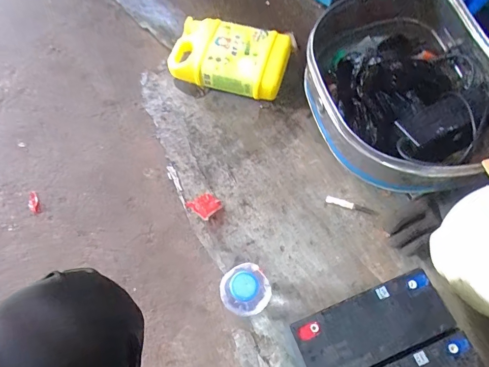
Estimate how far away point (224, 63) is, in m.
0.700
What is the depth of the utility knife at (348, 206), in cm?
65.2
